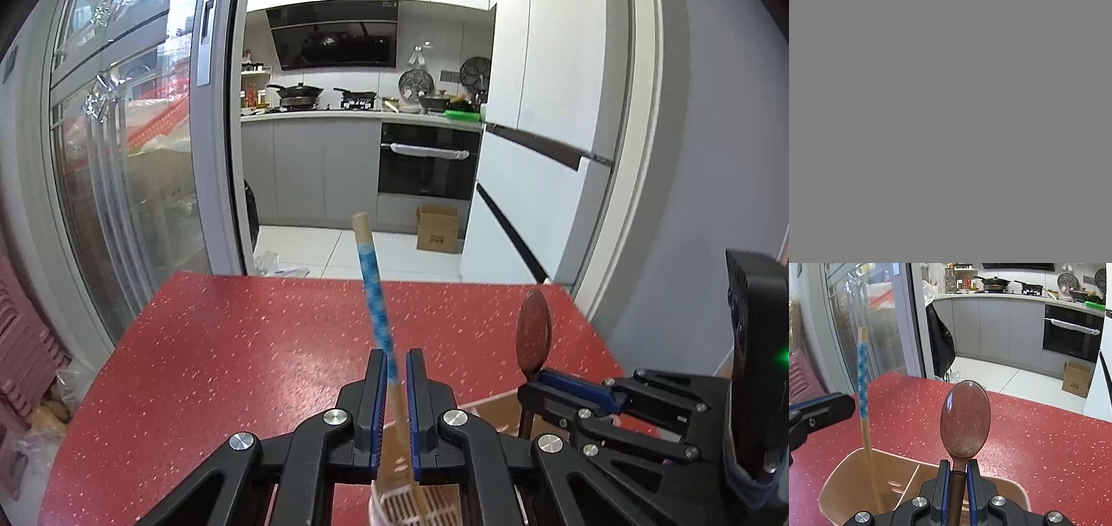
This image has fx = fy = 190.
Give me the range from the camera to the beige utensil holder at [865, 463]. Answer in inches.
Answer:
6.1
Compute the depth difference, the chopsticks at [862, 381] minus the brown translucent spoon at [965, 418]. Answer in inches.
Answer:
1.2
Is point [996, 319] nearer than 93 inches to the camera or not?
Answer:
Yes.
